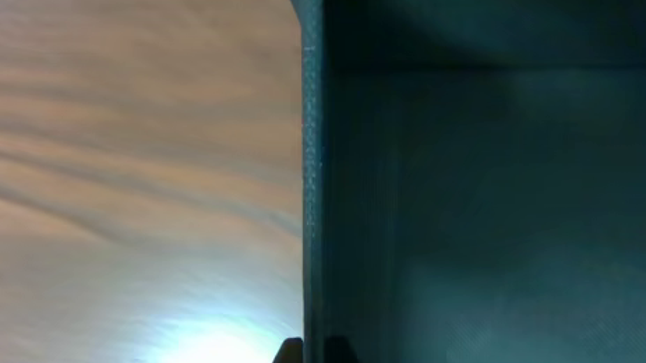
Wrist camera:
### Let me know the depth of the spot at (424, 271). Report lengths in centimetres. Leave out the unit.
15.2

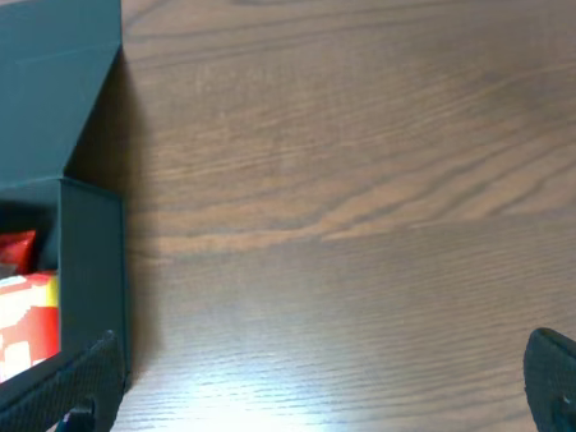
### Let me know the depth of the spot at (548, 262). Report lengths in centimetres. Leave out the unit.
31.8

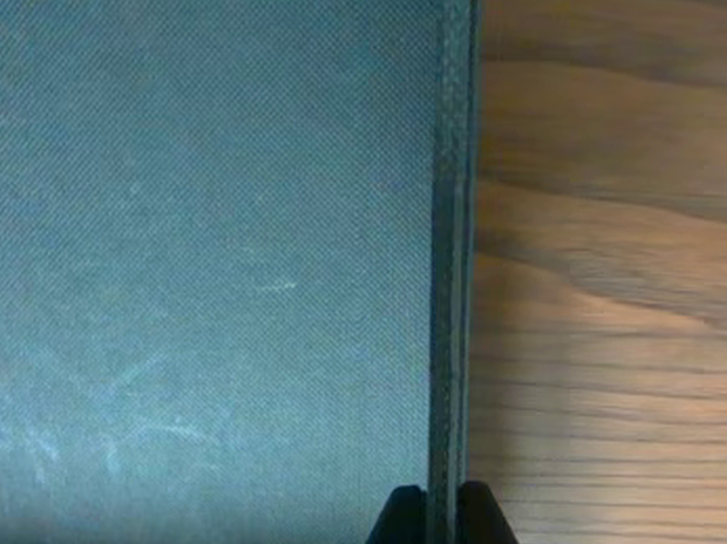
### Let me know the depth of the spot at (296, 204). Report lengths in centimetres. Leave out the unit.
13.8

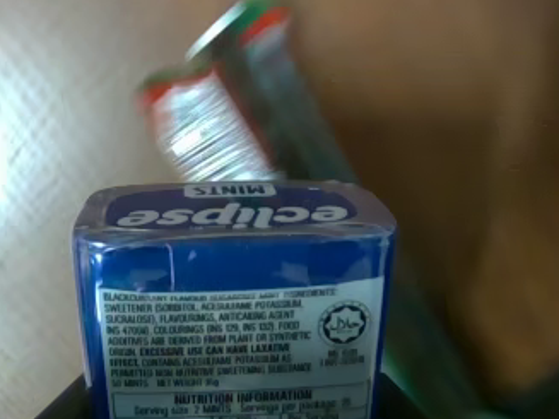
### Let me know the depth of the spot at (330, 373). Report lengths in centimetres. Leave out the unit.
7.1

